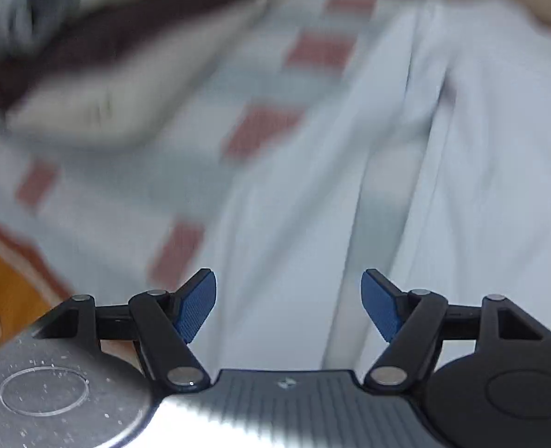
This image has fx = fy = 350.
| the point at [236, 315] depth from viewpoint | 200 millimeters |
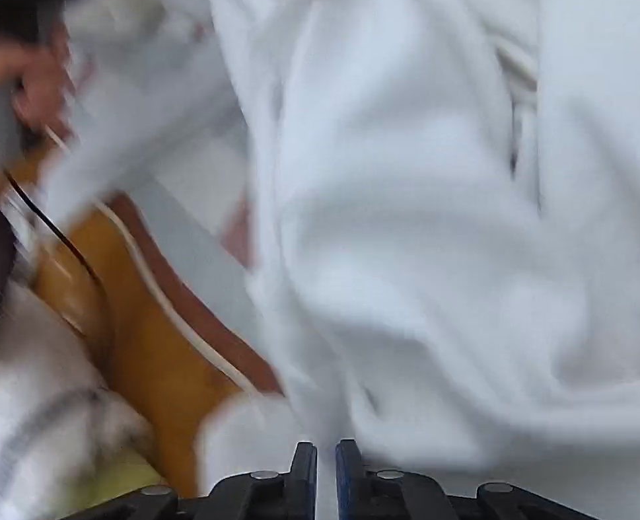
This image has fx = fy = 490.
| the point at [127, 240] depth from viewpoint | 397 millimeters |
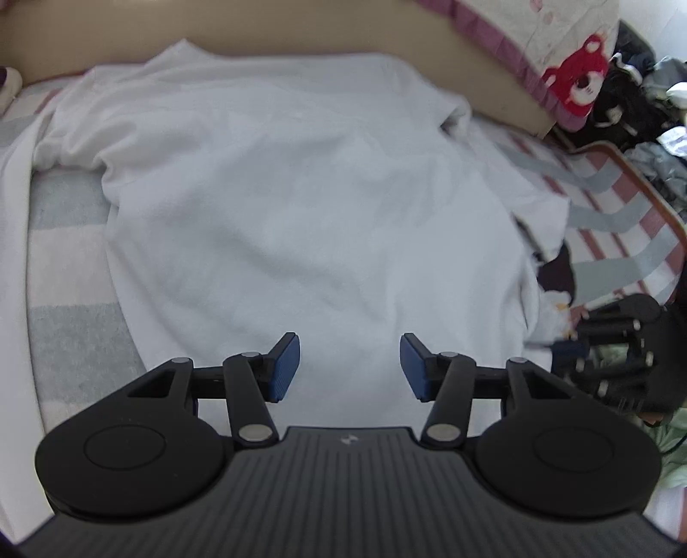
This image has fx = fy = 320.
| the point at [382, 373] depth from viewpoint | 180 millimeters |
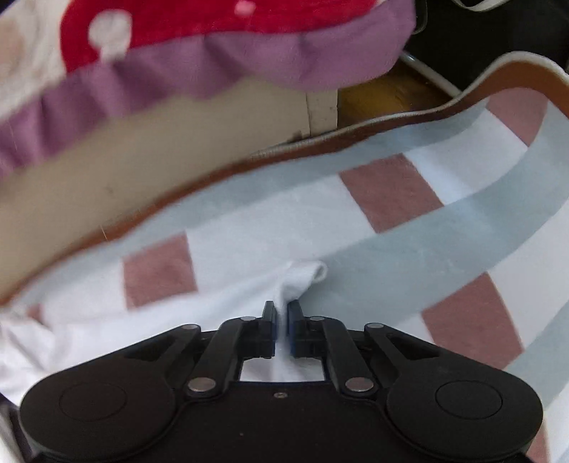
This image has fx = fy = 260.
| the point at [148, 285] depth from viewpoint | 189 millimeters |
